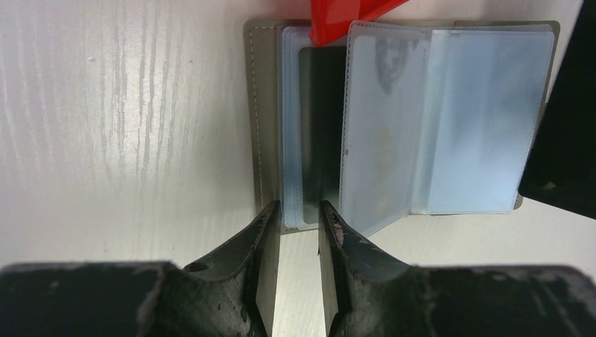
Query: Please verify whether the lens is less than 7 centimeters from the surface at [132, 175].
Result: No.
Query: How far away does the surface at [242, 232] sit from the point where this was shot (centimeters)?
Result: Estimated at 10.2 centimeters.
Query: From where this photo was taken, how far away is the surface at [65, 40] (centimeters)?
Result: Roughly 11.2 centimeters.
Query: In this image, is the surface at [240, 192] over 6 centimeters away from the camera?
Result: Yes.
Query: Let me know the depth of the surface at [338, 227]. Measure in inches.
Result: I'd say 4.2 inches.
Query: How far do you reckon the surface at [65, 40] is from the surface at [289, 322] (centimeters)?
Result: I'd say 18.0 centimeters.
